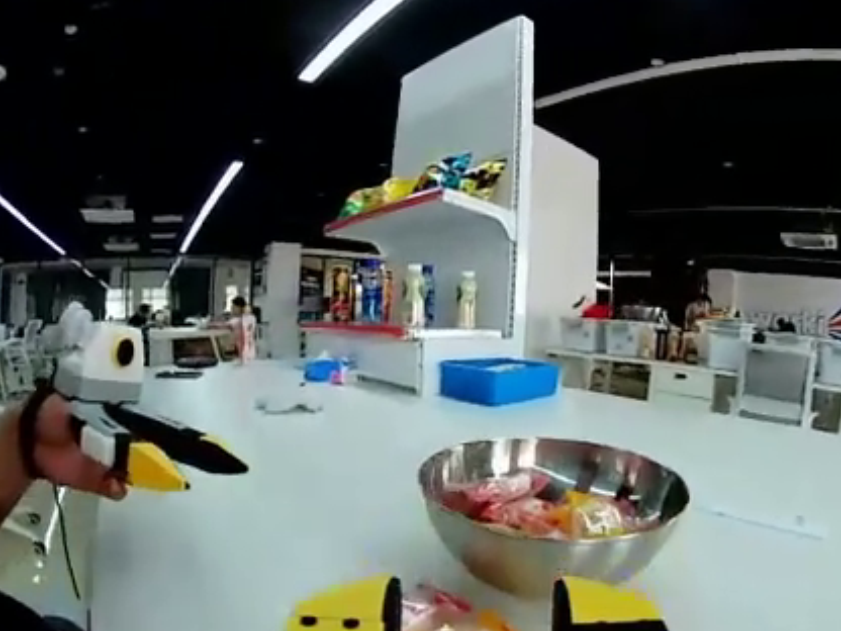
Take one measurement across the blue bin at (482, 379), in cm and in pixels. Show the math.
Real size ≈ 30.9 cm
Opposite edges: (441, 382), (556, 382)
Size in the image = 556 − 441 = 115 px
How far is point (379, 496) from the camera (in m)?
0.467
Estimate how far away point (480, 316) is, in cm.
132.8
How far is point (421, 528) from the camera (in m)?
0.398
